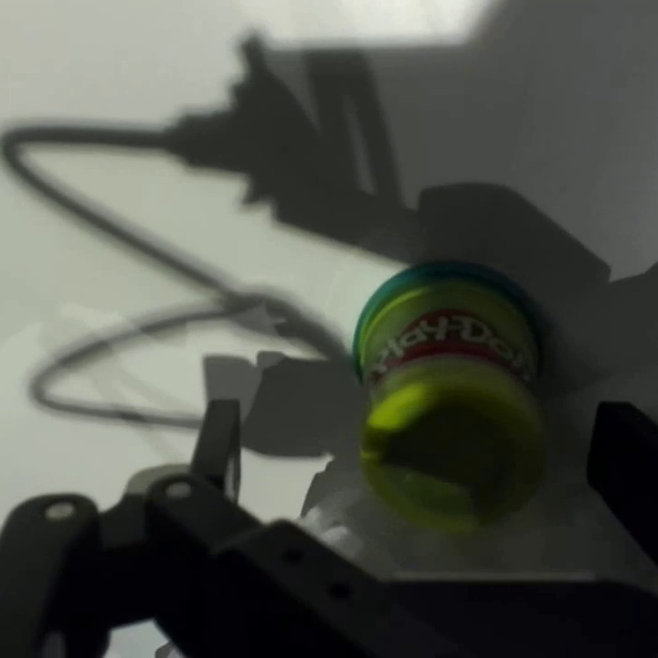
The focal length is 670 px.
### is the Play-Doh tub thinner than 0.059 metres across
[1] Yes
[2] No
1

### What's the z-distance of the Play-Doh tub from the camera?
[1] 0.035 metres
[2] 0.069 metres
[3] 0.135 metres
[4] 0.018 metres
3

### I'm curious how long the Play-Doh tub is.
[1] 0.110 metres
[2] 0.069 metres
2

